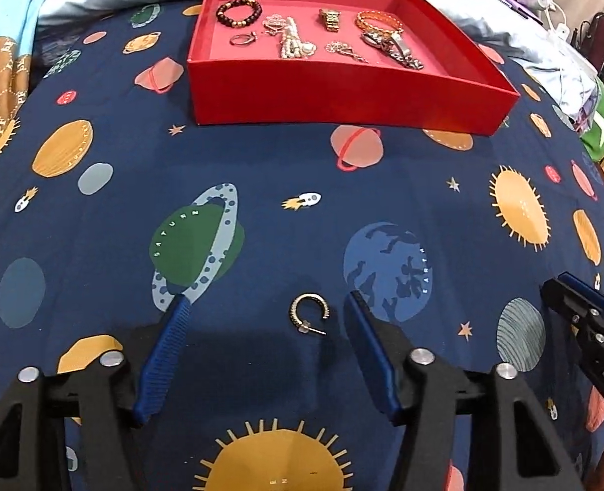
Q1. please estimate depth for pixel (167, 254)
No need to be exact. Tell me briefly.
A1. The distance between the lens and pixel (167, 254) is 14 cm.

Q2. please estimate depth for pixel (128, 23)
No need to be exact. Tell me briefly.
A2. The photo places pixel (128, 23) at a depth of 24 cm.

Q3. i need the depth for pixel (350, 213)
No need to be exact. Tell me briefly.
A3. The camera sees pixel (350, 213) at a depth of 17 cm.

Q4. closer one? pixel (70, 274) / pixel (145, 78)
Answer in a sentence.
A4. Checking pixel (70, 274) against pixel (145, 78), the one with less depth is pixel (70, 274).

